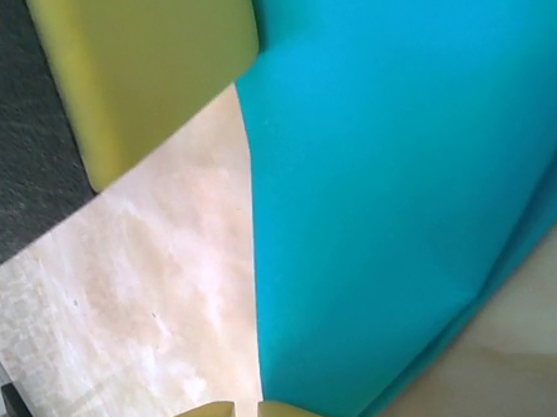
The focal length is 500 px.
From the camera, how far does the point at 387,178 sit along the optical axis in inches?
2.95

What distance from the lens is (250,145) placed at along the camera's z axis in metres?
0.096

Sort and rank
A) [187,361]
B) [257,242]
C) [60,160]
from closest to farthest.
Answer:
[60,160] → [257,242] → [187,361]

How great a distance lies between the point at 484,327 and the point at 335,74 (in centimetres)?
4.2

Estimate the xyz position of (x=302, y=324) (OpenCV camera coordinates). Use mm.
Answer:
(5, 23, 96)

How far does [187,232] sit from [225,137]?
31mm

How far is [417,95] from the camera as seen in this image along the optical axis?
0.223 ft

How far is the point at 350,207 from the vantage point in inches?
3.20

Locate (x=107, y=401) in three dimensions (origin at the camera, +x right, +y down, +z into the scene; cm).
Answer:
(-7.6, 8.6, 21.0)

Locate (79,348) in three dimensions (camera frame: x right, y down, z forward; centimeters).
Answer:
(-9.4, 6.6, 22.4)

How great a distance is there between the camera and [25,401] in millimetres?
393

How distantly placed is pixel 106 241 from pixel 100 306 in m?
0.035

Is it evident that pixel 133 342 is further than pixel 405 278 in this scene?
Yes

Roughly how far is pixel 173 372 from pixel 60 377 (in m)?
0.157

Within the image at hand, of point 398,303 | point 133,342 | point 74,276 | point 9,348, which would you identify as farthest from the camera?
point 9,348

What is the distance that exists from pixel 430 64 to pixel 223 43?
0.104ft

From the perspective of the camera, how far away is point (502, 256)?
64 mm

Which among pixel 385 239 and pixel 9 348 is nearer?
pixel 385 239

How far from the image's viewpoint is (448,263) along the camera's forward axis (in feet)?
0.231

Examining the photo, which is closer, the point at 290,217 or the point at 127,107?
the point at 127,107

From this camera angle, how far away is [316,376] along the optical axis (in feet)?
0.311

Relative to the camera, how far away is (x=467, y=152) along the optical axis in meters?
0.065

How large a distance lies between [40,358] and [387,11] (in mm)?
309
